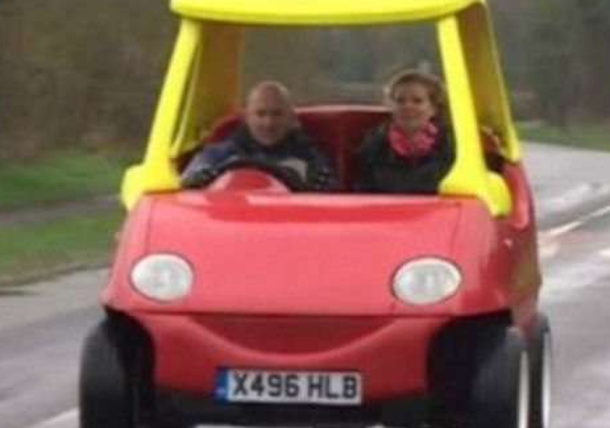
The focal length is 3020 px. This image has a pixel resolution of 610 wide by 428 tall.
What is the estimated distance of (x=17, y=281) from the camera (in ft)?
86.9

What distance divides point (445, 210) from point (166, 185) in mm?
1280

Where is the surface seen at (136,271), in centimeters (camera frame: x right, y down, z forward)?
(-68, 23, 1208)

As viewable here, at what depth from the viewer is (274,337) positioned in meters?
11.9

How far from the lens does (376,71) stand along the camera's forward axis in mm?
43638

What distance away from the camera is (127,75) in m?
50.2

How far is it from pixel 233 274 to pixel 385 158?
4.71 feet

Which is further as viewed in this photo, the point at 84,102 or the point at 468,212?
the point at 84,102

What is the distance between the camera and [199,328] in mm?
11903

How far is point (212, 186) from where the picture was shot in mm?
12905

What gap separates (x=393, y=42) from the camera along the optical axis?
36.1 m

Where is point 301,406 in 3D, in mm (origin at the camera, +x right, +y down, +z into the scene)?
(-16, 760, 11912)

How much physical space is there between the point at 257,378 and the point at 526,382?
1244mm

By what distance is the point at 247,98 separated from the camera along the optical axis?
1401cm

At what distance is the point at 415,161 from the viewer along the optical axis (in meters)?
13.1

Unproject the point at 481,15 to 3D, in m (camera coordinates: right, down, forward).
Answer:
(0.79, -0.89, 13.44)

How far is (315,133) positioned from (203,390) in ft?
7.05

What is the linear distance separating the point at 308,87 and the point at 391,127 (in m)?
35.9

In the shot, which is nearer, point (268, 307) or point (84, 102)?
point (268, 307)

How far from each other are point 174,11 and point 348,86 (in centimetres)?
3303

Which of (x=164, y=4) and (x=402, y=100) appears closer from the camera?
(x=402, y=100)
